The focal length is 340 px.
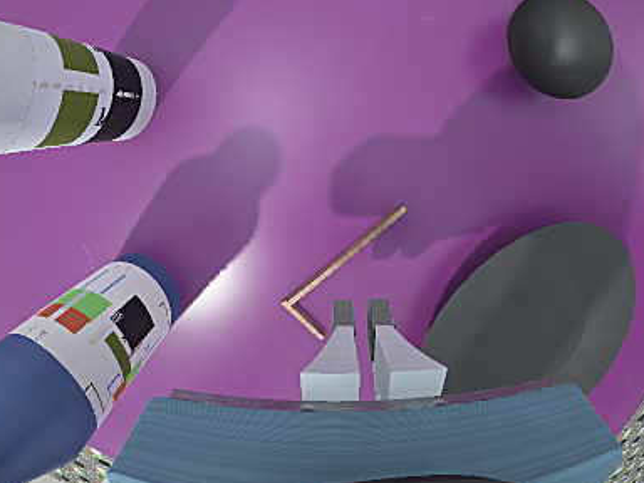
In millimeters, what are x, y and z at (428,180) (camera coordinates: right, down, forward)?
(53, -30, 164)

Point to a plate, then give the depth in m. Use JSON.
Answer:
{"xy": [539, 312], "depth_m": 0.182}

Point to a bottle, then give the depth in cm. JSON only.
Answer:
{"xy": [52, 384], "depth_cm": 8.4}

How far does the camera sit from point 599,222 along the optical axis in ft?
0.550

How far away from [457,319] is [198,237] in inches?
5.71

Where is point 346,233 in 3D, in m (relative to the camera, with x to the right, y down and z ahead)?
(0.012, -0.004, 0.173)

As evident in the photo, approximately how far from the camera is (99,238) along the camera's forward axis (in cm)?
17.8

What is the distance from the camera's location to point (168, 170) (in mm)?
165

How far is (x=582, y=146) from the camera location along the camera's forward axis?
154 mm

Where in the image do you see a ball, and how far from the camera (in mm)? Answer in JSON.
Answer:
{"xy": [560, 44], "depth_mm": 97}

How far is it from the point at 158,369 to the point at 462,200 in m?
0.217

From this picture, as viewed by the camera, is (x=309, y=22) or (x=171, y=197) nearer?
(x=309, y=22)

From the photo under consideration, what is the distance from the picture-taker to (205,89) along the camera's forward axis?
0.152 metres

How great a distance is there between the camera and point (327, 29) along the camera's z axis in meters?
0.142

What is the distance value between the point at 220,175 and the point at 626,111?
249 mm

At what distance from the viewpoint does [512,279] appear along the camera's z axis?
0.558 feet

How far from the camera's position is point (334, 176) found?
0.165 metres

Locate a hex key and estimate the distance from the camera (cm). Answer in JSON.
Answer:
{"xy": [336, 265], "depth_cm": 17.4}

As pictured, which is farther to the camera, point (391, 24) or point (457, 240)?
point (457, 240)

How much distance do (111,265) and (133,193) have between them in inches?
1.63
